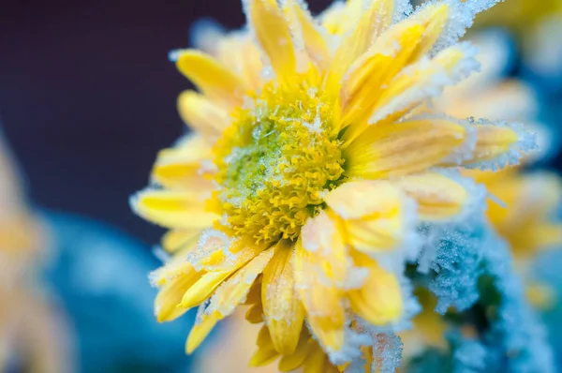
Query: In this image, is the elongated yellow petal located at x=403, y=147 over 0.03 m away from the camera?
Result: yes
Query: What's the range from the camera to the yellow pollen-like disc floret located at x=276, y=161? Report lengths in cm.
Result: 8.0 cm
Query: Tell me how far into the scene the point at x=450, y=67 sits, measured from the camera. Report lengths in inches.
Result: 2.6 in
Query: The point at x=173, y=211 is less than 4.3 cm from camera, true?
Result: no
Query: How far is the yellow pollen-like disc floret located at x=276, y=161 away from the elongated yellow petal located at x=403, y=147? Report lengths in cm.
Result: 1.5 cm
